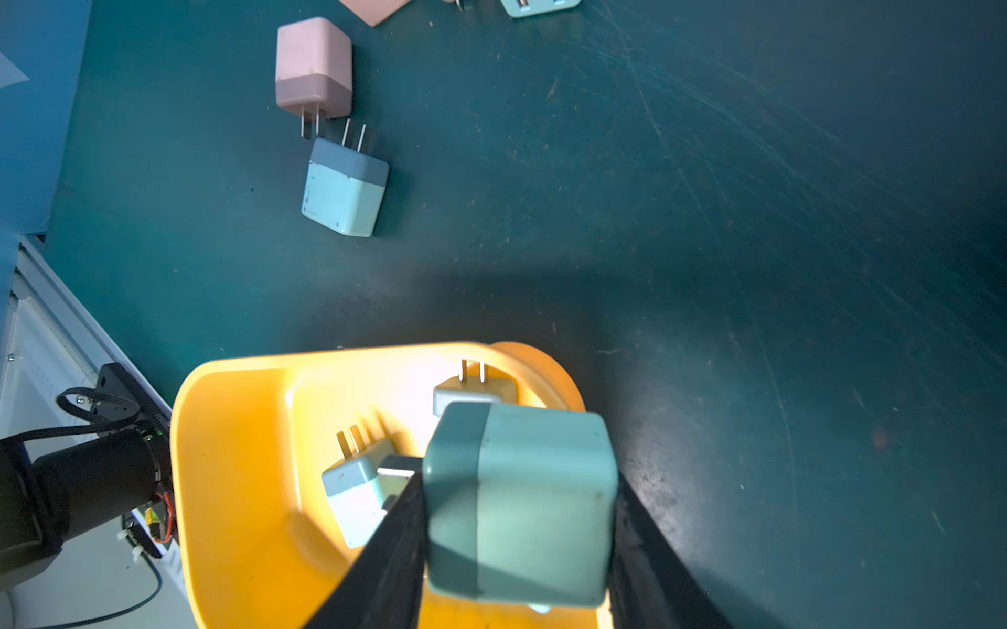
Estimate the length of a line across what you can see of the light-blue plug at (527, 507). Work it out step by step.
Real size ≈ 4.3 cm
Opposite edges: (424, 495), (613, 517)
Size in pixels = √((613 - 424)² + (517 - 495)²) = 190 px
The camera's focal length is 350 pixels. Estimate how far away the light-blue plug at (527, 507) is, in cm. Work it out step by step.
Depth = focal length · real size / size in pixels = 350 · 4.3 / 190 = 7.9 cm
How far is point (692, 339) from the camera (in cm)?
16.8
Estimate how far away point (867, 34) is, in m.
0.14
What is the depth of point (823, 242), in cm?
15.0
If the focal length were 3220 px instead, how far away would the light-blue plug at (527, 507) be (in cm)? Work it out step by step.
Depth = focal length · real size / size in pixels = 3220 · 4.3 / 190 = 72.9 cm
